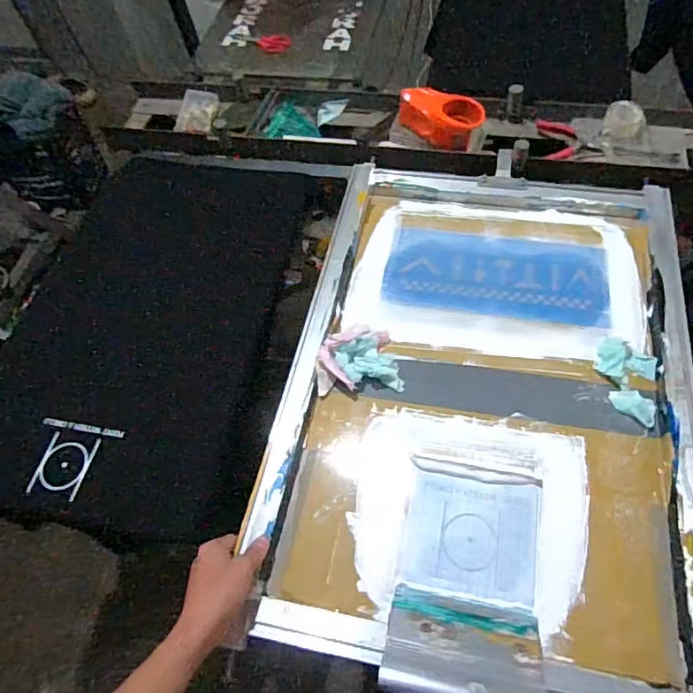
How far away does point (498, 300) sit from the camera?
78.6 cm

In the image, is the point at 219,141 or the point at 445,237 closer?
the point at 445,237

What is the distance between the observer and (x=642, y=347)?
0.70 meters

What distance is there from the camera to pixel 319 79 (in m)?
1.13

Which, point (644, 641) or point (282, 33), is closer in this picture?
point (644, 641)

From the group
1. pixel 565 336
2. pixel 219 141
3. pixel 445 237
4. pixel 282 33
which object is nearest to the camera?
pixel 565 336

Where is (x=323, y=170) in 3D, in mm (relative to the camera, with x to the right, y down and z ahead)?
(-43, -334, 967)

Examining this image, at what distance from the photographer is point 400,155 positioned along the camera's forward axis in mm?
959

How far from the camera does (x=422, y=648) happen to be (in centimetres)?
51.8

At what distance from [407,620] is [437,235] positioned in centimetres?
57.6

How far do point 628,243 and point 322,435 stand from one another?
0.57 m

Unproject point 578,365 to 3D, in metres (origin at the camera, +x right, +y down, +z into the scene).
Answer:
(0.327, 0.026, 0.708)

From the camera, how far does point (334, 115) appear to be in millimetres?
1060

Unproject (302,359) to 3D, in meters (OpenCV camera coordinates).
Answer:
(-0.060, 0.017, 0.730)

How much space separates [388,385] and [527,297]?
0.851 ft

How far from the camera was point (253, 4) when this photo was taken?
1321mm

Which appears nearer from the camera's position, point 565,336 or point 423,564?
point 423,564

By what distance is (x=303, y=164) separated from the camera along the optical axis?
0.97 meters

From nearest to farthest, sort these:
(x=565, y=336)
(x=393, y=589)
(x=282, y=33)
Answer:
(x=393, y=589) < (x=565, y=336) < (x=282, y=33)

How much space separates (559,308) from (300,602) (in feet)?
1.75

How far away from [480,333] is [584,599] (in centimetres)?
36.2

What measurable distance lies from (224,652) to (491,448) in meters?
0.38

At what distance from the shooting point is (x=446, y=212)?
0.88 meters
